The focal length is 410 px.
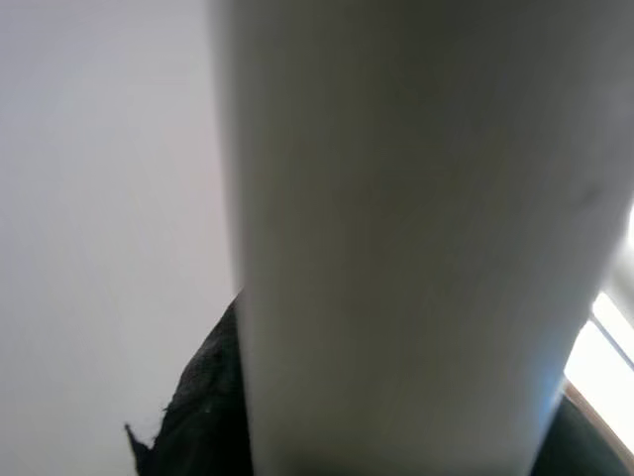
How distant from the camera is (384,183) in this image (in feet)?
0.211

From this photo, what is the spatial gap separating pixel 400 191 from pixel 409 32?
2.4cm

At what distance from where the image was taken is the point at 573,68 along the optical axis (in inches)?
2.86

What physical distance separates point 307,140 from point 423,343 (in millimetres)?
38

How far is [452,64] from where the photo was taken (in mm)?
66

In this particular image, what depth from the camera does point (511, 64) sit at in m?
0.068

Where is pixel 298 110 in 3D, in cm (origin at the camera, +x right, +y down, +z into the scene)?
(-0.3, -1.9, 6.0)

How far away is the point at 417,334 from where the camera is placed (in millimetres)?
67

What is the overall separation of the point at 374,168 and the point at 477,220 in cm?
2.2

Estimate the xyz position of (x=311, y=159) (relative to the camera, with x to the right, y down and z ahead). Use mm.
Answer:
(-2, -12, 61)

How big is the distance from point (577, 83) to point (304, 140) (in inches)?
2.06

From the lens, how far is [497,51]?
0.067m

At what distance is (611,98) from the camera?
73 mm

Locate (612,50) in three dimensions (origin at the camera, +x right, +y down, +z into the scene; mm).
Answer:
(49, -31, 69)

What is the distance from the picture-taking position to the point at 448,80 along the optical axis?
0.066 meters

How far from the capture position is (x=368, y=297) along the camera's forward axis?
0.061 m

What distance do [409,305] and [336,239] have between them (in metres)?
0.018

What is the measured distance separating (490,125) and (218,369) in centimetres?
6.4
